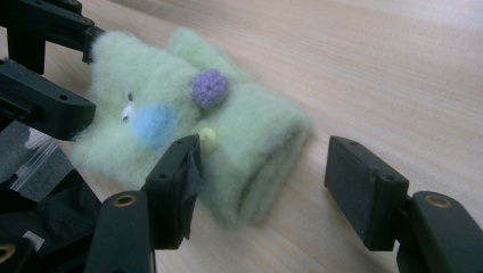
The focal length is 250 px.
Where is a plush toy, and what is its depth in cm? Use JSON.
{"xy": [171, 93], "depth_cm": 11.8}
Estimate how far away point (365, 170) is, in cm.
7.1
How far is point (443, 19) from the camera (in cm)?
13.1
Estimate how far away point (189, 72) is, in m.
0.121
